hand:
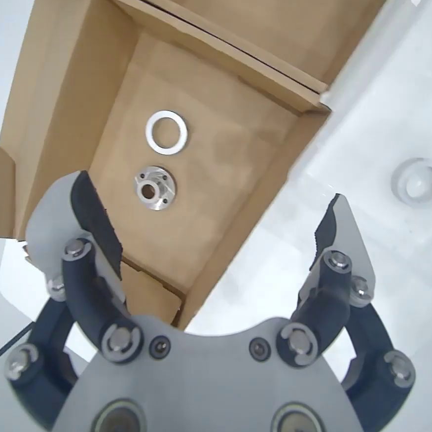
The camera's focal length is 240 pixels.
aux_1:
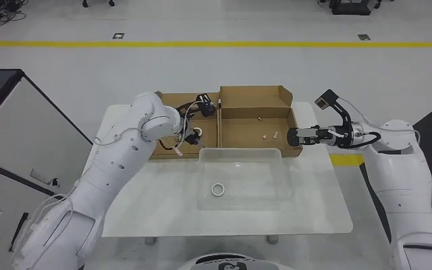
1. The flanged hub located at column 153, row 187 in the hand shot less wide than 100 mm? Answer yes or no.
yes
